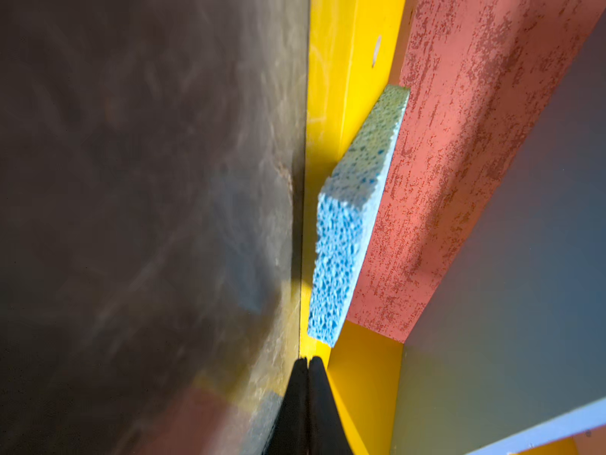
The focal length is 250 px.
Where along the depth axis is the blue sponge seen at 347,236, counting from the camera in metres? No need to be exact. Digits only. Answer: 0.08
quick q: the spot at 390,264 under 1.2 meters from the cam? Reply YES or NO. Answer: YES
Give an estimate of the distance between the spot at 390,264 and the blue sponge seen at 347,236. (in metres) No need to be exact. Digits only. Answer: 0.57
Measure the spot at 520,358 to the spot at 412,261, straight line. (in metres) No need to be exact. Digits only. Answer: 0.43
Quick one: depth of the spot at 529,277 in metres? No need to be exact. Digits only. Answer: 0.17
